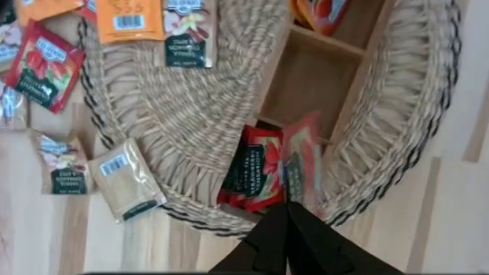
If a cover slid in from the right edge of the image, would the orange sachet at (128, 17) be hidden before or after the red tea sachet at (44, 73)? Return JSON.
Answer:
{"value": "before"}
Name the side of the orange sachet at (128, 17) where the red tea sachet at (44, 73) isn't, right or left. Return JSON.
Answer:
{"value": "right"}
